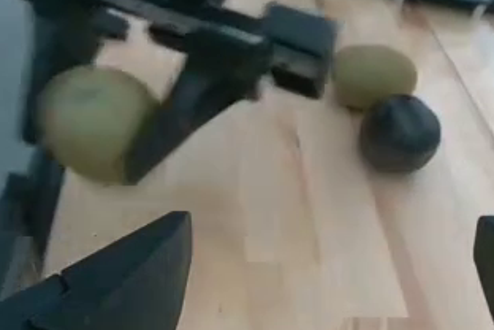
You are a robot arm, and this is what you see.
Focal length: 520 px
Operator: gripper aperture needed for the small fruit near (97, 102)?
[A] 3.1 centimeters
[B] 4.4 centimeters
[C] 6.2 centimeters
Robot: [B] 4.4 centimeters
